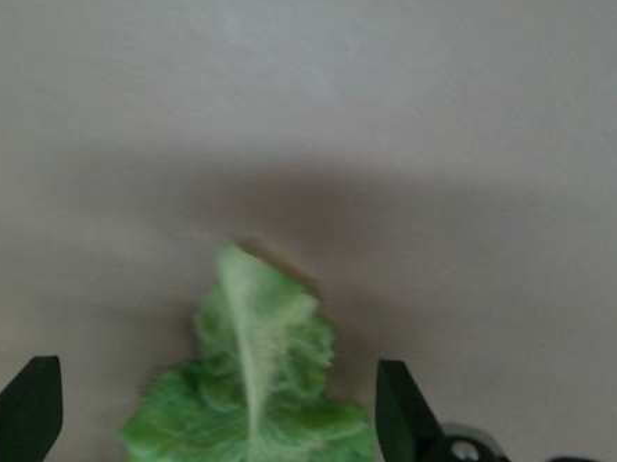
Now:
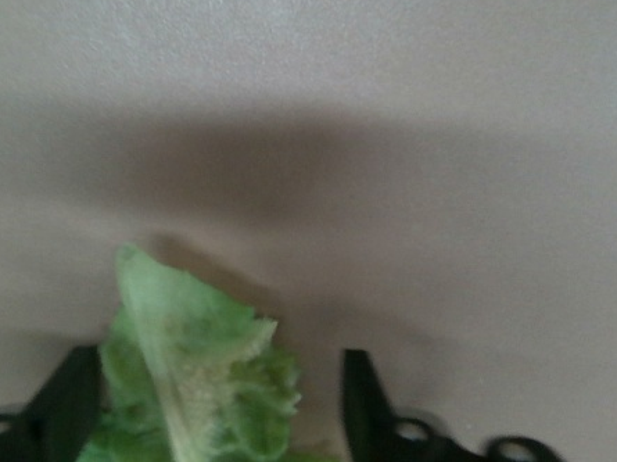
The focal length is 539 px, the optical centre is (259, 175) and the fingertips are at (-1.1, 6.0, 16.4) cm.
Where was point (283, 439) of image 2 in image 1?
[320, 382]
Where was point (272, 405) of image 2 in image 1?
[313, 358]
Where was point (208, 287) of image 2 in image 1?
[275, 271]
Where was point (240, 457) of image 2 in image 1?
[290, 394]
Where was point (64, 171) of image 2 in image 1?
[177, 192]
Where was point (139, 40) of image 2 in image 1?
[232, 107]
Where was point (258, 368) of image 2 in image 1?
[305, 331]
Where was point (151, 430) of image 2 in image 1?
[228, 374]
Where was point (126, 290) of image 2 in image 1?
[222, 269]
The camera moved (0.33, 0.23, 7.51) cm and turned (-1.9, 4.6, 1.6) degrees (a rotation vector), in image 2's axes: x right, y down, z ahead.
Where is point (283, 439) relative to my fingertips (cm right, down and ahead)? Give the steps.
In image 1: (320, 382)
Lens distortion: small
Without the rotation = (320, 382) rotated by (1.9, -4.6, -1.6) degrees = (281, 359)
Shift in y = 359 - 439 = -80 px
Pixels from centre = 359 - 175 = 184 px
Depth = (focal length · move down - pixels from centre · move ahead) / shift = (539 · 0.23 - 184 · 7.51) / (-80) = (123.97 - 1381.84) / (-80) = -1257.87 / (-80) = 15.7 cm
Right of the camera = (x - centre x) · depth / focal length = (283 - 259) · 15.7 / 539 = 0.7 cm
Down from the camera = (y - centre y) · depth / focal length = (439 - 175) · 15.7 / 539 = 7.7 cm
From the fingertips = (right, down, depth) - fingertips = (0.7, 7.7, 15.7) - (-1.1, 6.0, 16.4) = (1.8, 1.7, -0.7) cm
Between the fingers? maybe
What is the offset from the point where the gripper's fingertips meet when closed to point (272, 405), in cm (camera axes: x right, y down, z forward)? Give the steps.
In image 1: (313, 358)
Lens distortion: small
Without the rotation = (313, 358) rotated by (1.9, -4.6, -1.6) degrees = (274, 336)
Shift in y = 336 - 405 = -69 px
Pixels from centre = 336 - 175 = 161 px
Depth = (focal length · move down - pixels from centre · move ahead) / shift = (539 · 0.23 - 161 · 7.51) / (-69) = (123.97 - 1209.11) / (-69) = -1085.14 / (-69) = 15.7 cm
Right of the camera = (x - centre x) · depth / focal length = (272 - 259) · 15.7 / 539 = 0.4 cm
Down from the camera = (y - centre y) · depth / focal length = (405 - 175) · 15.7 / 539 = 6.7 cm
From the fingertips = (right, down, depth) - fingertips = (0.4, 6.7, 15.7) - (-1.1, 6.0, 16.4) = (1.5, 0.7, -0.7) cm
Between the fingers? yes
